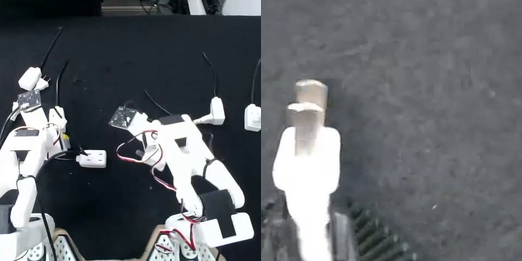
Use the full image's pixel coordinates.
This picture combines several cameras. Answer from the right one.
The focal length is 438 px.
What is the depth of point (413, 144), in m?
0.115
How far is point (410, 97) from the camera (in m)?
0.110
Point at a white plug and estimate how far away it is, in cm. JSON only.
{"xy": [306, 166], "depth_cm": 10.1}
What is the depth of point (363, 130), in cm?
11.3
